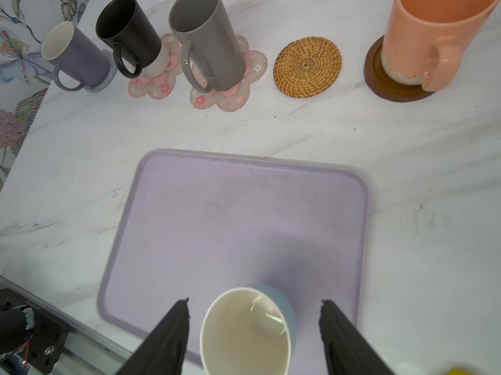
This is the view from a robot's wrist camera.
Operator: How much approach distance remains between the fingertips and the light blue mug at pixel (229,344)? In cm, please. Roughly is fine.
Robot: Something like 8 cm.
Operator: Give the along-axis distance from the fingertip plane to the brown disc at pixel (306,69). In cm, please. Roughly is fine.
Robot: Approx. 34 cm.
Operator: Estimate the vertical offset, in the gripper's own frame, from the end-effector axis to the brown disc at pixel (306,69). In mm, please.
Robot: For the arm to point straight at the brown disc at pixel (306,69), its up/down shift in gripper coordinates is 91 mm up.
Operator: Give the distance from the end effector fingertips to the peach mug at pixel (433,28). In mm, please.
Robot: It's 290 mm.
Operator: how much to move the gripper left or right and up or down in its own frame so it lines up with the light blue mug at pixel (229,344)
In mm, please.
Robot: Shift 27 mm to the left and 149 mm down.
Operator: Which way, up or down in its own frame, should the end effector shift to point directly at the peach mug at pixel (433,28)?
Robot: To aim directly at the peach mug at pixel (433,28), the end effector must shift, in its own frame, up.
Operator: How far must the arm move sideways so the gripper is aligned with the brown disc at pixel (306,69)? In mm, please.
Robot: I'd say 82 mm to the right.
